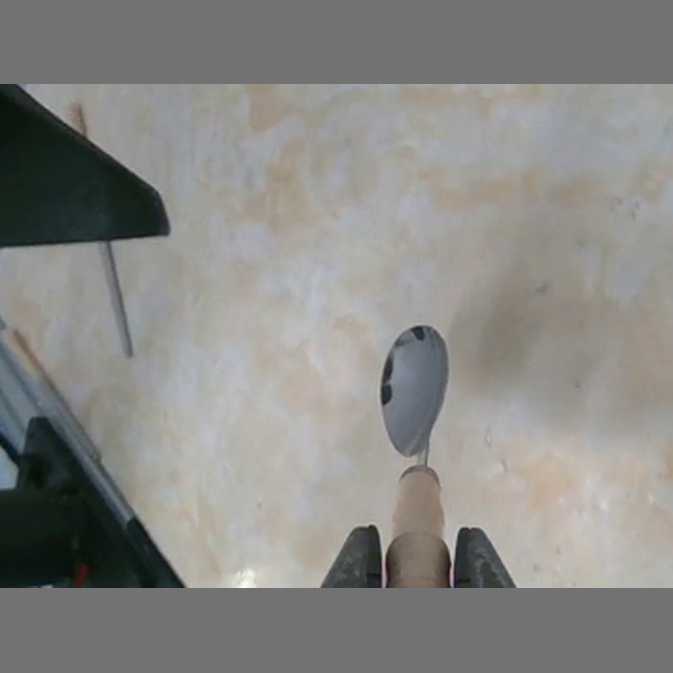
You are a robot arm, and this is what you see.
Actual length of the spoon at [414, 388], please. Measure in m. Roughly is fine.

0.04 meters

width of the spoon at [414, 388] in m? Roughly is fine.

0.02 meters

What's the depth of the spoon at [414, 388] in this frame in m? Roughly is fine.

0.23 meters

